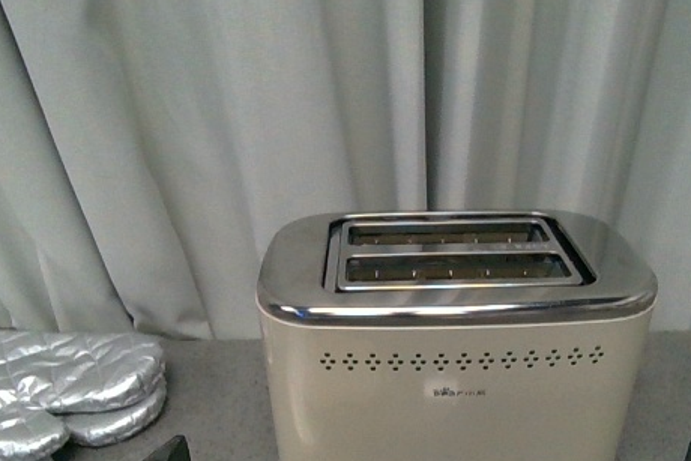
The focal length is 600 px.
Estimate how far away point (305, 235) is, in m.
0.423
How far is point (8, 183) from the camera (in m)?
0.537
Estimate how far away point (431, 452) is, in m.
0.392
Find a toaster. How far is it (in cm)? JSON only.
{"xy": [454, 355], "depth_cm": 34.9}
